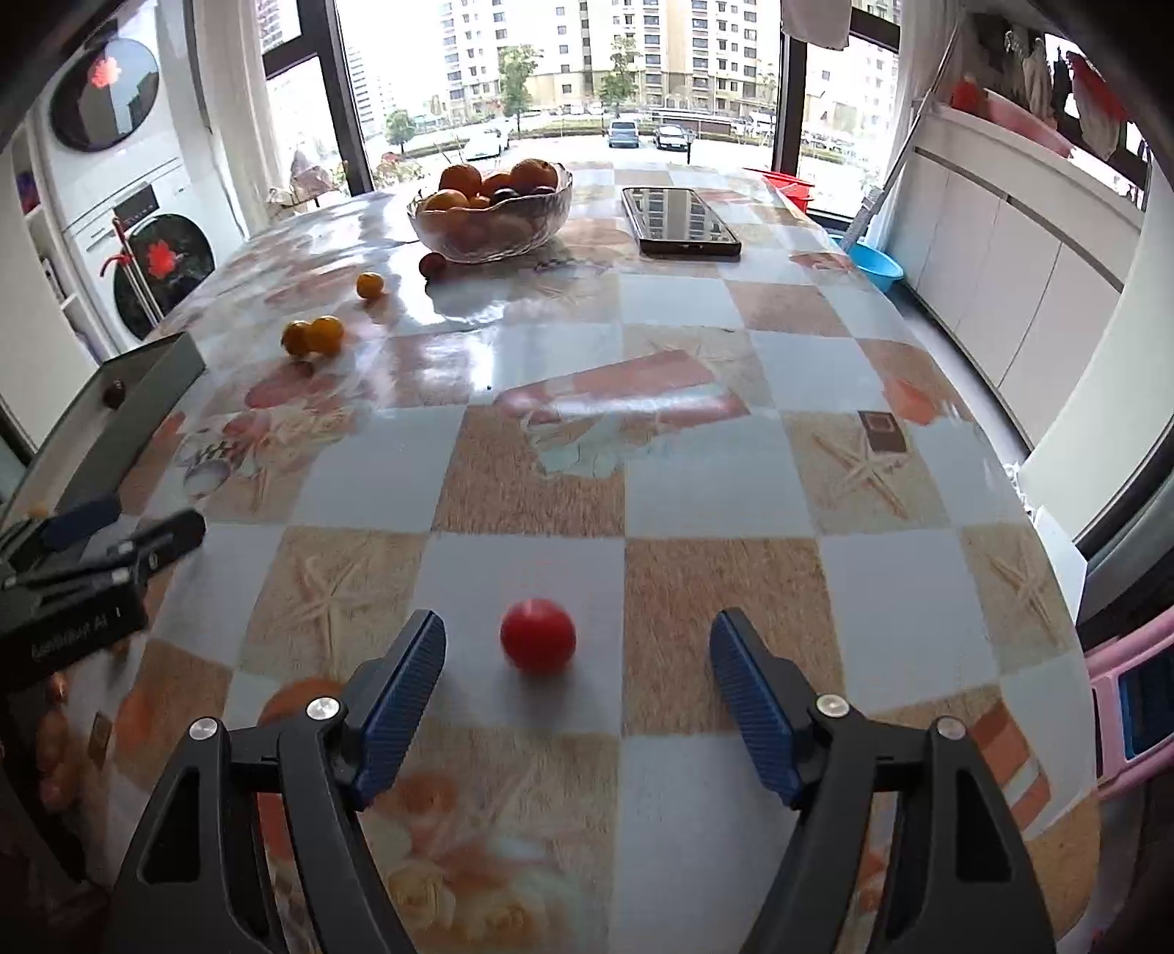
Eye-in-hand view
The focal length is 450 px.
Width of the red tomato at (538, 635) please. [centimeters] The red tomato at (538, 635): about 2.0 cm.
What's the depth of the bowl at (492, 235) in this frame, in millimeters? 261 mm or so.
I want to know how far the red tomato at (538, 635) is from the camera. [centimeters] I'd estimate 10.9 cm.
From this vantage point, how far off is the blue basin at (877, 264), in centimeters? 125.7 cm from the camera.
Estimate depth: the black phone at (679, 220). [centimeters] Its depth is about 29.7 cm.
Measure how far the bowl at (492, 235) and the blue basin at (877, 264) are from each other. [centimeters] 172.3 cm
